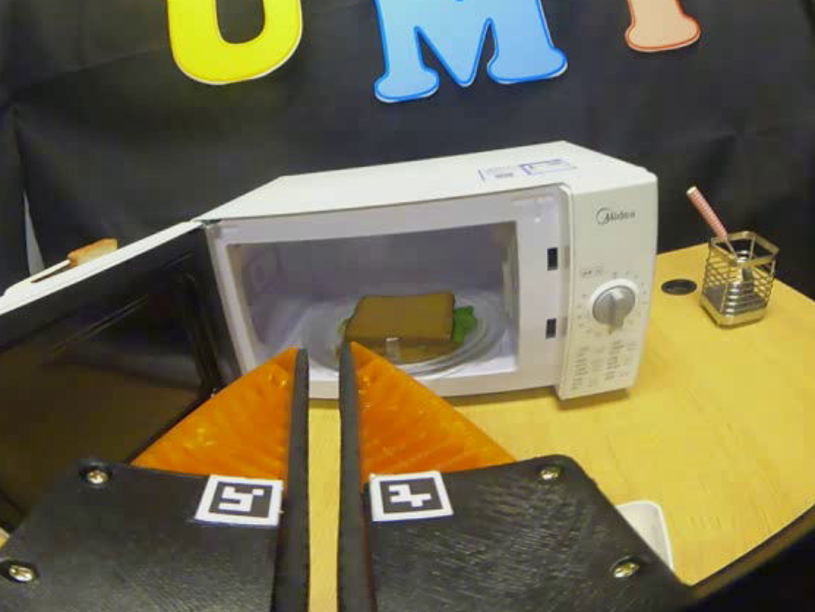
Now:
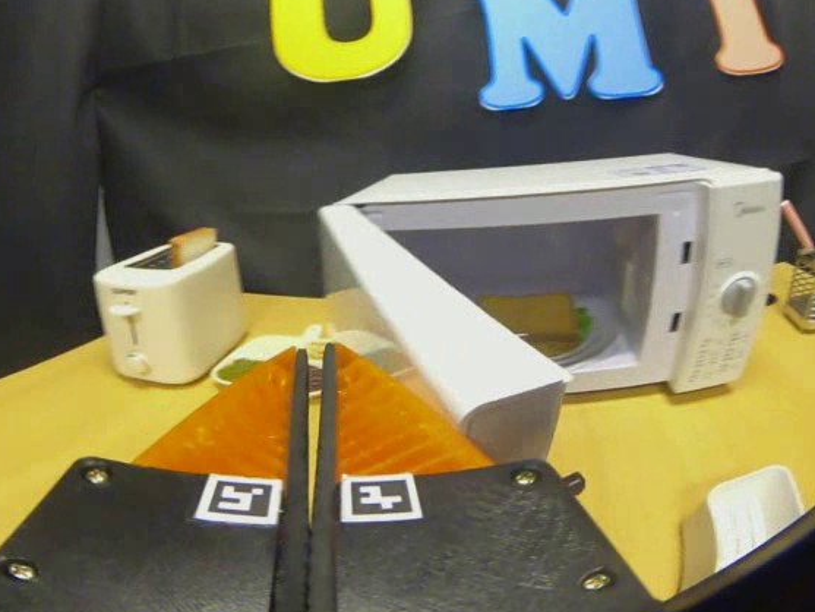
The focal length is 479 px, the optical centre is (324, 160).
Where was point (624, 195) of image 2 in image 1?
[481, 202]
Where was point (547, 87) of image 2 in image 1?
[444, 75]
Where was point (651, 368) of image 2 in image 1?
[534, 373]
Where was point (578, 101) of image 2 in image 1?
[477, 88]
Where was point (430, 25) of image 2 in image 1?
[327, 20]
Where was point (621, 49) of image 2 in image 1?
[520, 32]
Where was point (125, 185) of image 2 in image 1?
[47, 197]
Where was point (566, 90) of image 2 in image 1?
[464, 77]
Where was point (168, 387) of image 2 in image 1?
hidden
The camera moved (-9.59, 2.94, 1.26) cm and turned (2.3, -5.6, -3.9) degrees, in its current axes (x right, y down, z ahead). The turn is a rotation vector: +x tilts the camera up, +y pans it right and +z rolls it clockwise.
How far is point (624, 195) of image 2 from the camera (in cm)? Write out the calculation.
Match in image 1: (481, 202)
Lens distortion: too large to triangulate
Depth by eye ≈ 33.2 cm
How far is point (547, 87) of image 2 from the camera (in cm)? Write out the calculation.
Match in image 1: (444, 75)
Lens distortion: too large to triangulate
Depth by eye ≈ 75.0 cm
